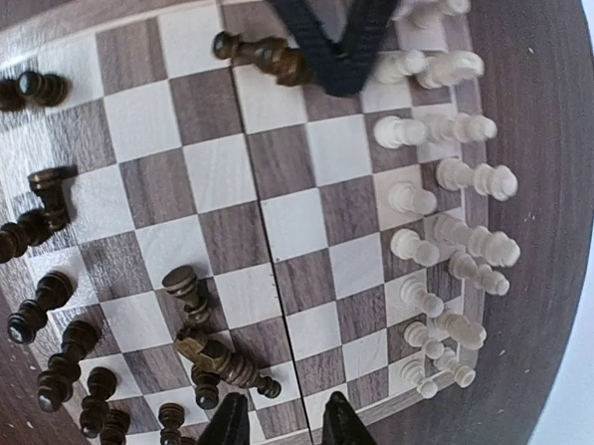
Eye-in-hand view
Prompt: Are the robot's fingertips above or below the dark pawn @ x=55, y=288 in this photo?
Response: Below

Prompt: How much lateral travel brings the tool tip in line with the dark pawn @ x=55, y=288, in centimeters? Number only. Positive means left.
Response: +10.4

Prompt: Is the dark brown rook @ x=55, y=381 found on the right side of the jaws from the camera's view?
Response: No

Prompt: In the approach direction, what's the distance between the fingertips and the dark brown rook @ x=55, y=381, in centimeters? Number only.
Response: 0.8

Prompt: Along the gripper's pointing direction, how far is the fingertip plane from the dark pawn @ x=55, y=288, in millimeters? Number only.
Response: 43

